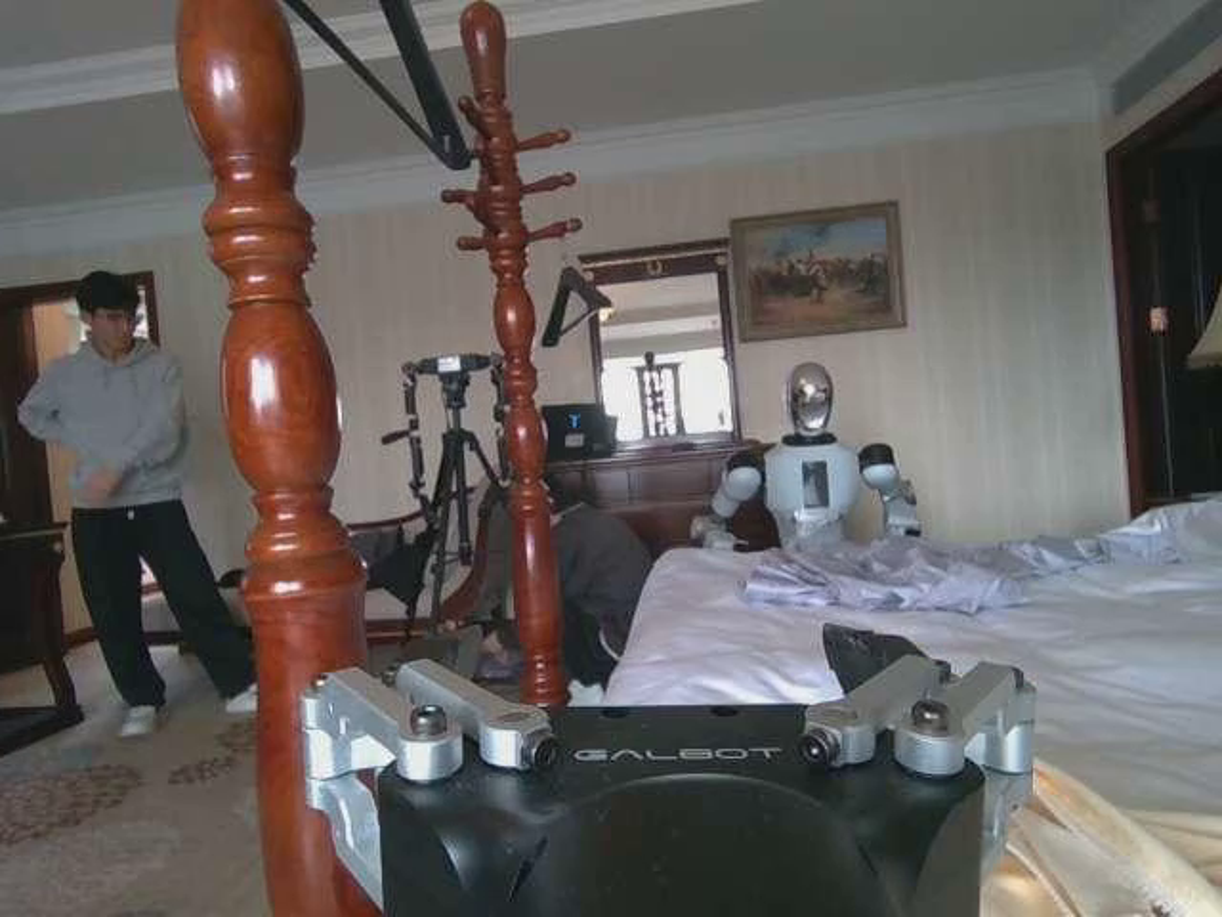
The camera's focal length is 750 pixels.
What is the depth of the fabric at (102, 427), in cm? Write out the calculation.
True span ~ 56.0 cm
Edge pixels: (95, 352), (111, 506)
Span in the image = sqrt((111 - 95)**2 + (506 - 352)**2) = 155 px
Distance = focal length * true span / span in the image = 750 * 56.0 / 155 = 271.0 cm
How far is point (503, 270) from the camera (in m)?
1.435
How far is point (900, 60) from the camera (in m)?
3.276
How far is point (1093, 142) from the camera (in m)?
3.528
